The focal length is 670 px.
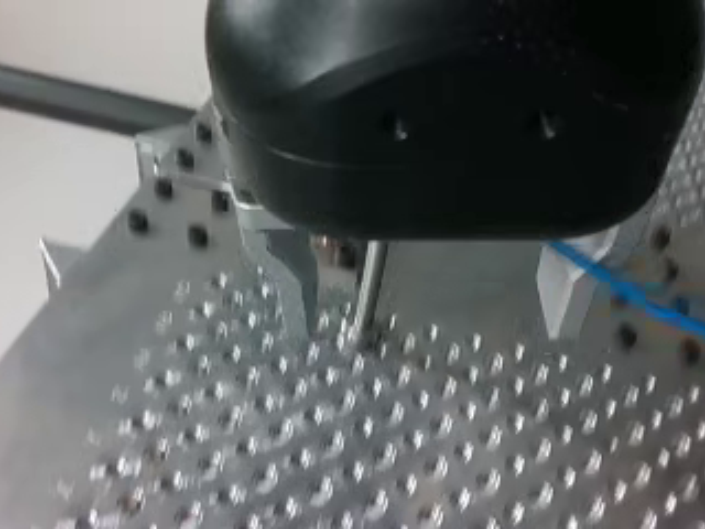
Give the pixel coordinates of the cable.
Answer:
(699, 329)

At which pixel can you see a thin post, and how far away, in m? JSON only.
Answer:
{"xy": [369, 289], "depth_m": 0.279}

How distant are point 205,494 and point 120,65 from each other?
1675 millimetres

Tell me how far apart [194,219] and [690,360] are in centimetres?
25.2

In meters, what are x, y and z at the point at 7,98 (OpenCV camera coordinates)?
(-0.239, -0.115, 0.478)

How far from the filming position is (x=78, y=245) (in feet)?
1.130

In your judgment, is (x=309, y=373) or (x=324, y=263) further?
(x=324, y=263)

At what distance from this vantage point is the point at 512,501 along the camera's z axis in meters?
0.245

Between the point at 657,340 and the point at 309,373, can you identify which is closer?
the point at 309,373

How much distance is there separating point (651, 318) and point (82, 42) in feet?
5.532

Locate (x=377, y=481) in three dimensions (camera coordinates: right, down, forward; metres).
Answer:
(0.009, 0.080, 0.245)

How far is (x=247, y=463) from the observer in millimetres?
244

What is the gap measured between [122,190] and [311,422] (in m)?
1.341

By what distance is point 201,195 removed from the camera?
361 millimetres

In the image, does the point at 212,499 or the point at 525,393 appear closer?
the point at 212,499

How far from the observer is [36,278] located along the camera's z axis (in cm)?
127.1

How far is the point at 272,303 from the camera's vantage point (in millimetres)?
307

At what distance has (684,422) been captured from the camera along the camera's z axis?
284 mm

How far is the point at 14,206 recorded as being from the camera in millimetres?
1408
